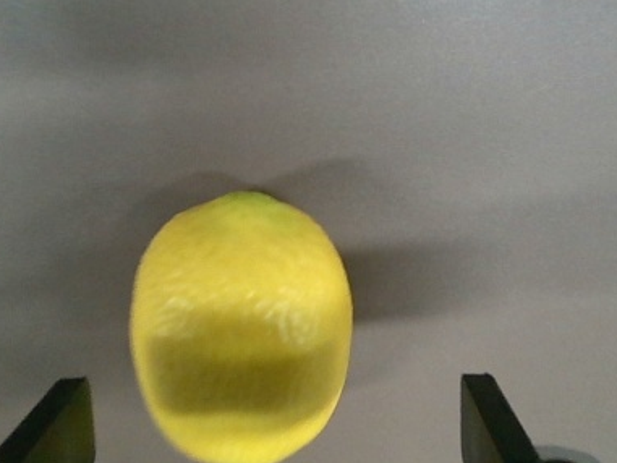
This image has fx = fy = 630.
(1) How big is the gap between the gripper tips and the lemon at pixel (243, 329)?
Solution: I'd put it at 2.5 cm.
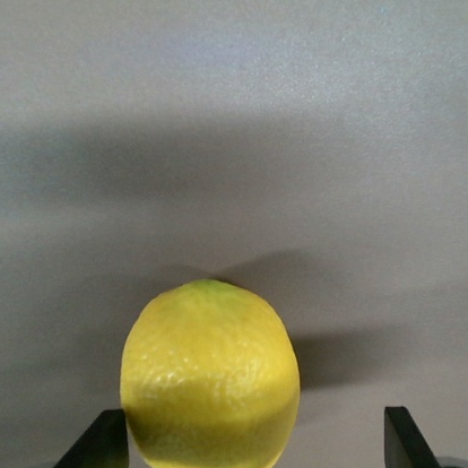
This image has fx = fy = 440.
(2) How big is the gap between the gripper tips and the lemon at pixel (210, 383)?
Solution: I'd put it at 4.2 cm.
